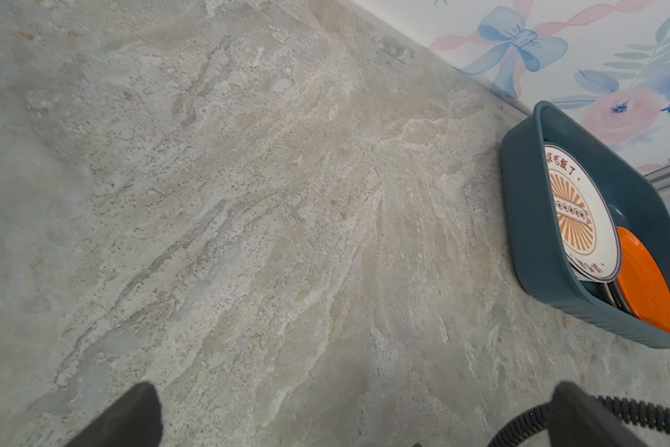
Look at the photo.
Estimate the left/right move needed to align the gripper with the plastic bin at (529, 225). In millimeters, please. Answer in JSON. Use signs: + is right.
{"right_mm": 187}
Determine if the end effector, advanced 100 mm along its pointing direction, would still be short of the plastic bin at (529, 225). Answer in JSON.
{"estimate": true}
